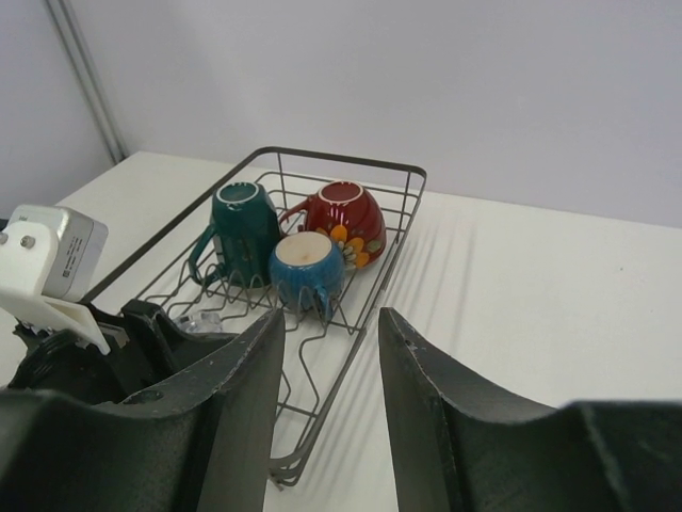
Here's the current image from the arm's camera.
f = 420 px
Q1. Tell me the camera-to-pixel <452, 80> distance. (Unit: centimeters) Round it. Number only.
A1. 58

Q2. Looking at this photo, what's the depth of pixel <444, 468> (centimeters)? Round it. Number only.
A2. 6

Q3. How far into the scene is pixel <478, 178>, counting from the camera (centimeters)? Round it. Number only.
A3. 66

